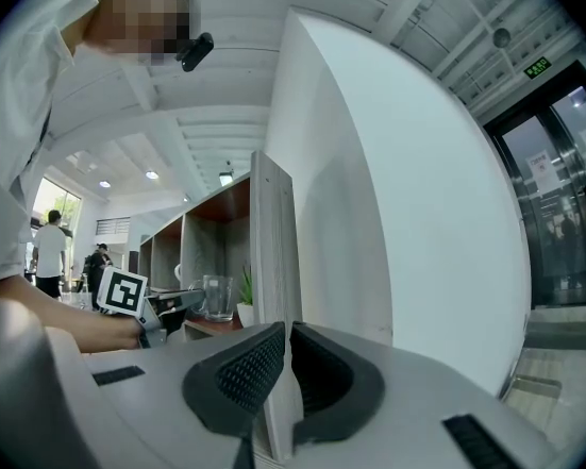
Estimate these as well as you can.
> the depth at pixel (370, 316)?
I'd estimate 176 millimetres.
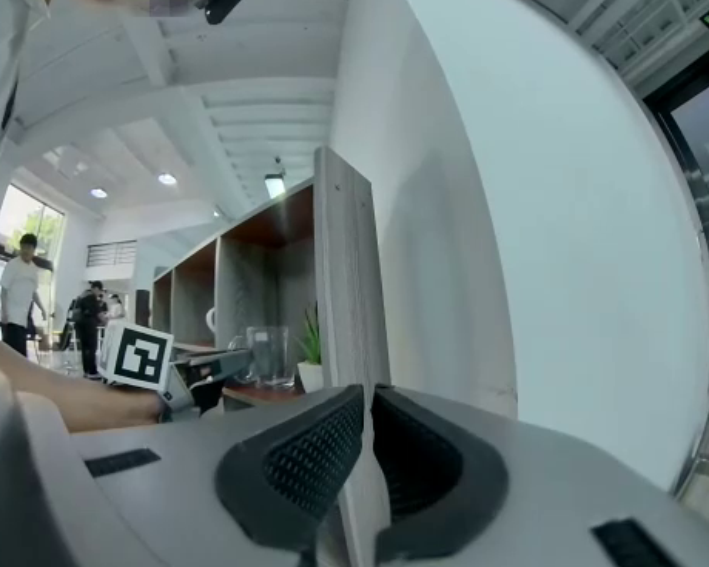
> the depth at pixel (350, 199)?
I'd estimate 311 millimetres.
